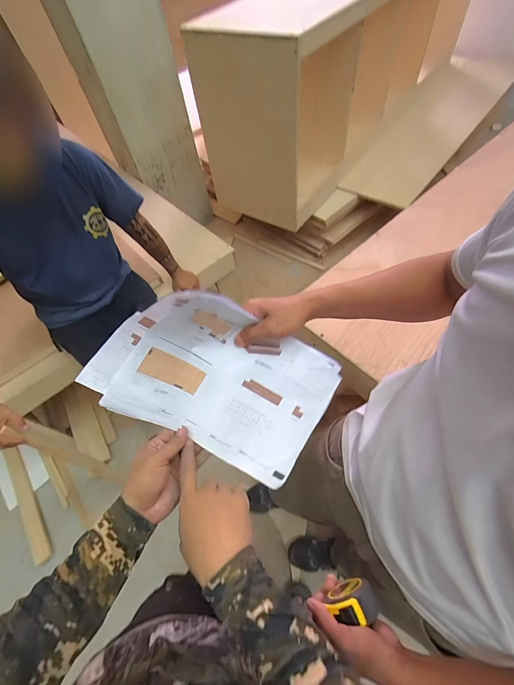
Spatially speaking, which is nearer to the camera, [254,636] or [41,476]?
[254,636]

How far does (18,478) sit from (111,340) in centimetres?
144.7

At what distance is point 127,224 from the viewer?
0.990 metres

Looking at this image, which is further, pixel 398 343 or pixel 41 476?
pixel 41 476

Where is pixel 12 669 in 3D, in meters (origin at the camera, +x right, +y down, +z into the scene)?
(-0.238, 0.318, 0.292)

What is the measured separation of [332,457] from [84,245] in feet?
3.003

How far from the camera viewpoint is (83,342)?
1079 millimetres

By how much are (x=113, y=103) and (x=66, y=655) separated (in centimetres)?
221.4

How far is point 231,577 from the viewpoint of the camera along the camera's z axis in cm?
31.8

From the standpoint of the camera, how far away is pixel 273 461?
45.5 centimetres

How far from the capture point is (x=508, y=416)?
0.226m

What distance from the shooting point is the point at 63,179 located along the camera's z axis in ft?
2.580

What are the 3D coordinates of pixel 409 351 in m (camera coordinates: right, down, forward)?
(0.329, 0.020, 0.642)

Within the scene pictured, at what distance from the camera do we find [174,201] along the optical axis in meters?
1.902

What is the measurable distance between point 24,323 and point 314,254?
62.19 inches

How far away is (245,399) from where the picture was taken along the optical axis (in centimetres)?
44.7

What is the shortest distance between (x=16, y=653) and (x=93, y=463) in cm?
102.8

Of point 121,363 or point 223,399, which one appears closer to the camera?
point 121,363

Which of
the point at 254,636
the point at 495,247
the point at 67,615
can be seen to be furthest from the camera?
the point at 67,615

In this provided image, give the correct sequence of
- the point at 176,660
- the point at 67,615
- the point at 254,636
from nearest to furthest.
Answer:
1. the point at 254,636
2. the point at 67,615
3. the point at 176,660

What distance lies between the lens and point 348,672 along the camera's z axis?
0.288 metres

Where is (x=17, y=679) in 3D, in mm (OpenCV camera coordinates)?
(-233, 328, 292)

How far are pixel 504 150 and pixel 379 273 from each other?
1026 mm
